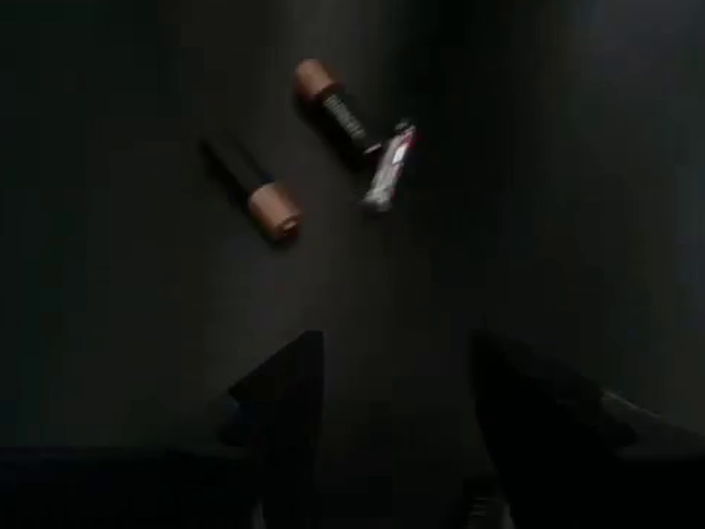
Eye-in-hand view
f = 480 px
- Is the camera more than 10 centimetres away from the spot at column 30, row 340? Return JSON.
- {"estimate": true}
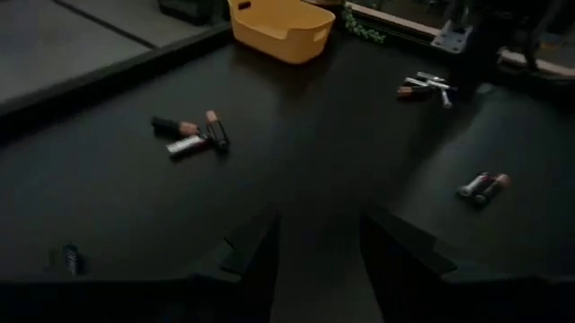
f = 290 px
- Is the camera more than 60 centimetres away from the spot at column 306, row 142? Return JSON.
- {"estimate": false}
